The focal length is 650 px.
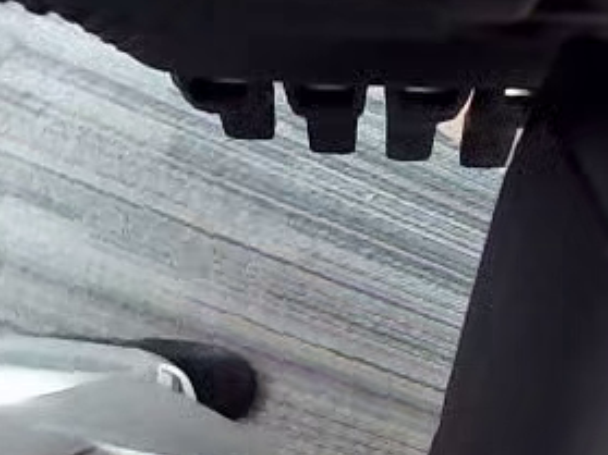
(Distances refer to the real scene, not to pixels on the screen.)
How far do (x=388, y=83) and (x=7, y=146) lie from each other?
1.867 feet

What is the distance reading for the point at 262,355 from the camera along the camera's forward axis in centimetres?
56.7

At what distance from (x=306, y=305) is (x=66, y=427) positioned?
0.40 m

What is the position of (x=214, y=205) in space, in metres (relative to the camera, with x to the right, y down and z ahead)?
(-0.079, -0.019, 0.595)

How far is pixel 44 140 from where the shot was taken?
0.59 metres

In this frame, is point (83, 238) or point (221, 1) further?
point (83, 238)

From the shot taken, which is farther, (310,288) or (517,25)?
(310,288)

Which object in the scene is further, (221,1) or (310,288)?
(310,288)

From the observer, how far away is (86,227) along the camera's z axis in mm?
574

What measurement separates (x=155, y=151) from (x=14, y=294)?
16.5 centimetres

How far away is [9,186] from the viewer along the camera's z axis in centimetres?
57.4

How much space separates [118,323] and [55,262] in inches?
2.84

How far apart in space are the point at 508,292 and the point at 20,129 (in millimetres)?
592

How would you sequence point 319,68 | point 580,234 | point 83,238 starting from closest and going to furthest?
point 580,234, point 319,68, point 83,238

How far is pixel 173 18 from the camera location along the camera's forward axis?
6.5 centimetres

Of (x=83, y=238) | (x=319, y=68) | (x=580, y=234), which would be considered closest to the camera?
(x=580, y=234)

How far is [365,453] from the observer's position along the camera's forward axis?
21.90 inches

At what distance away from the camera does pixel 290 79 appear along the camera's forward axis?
0.08m

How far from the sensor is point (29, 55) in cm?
60.3

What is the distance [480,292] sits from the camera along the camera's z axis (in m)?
0.07

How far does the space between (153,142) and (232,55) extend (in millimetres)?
545

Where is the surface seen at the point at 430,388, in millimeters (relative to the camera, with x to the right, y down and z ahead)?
(115, 147, 578)

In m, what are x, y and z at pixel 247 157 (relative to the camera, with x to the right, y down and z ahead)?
(-0.051, -0.064, 0.611)
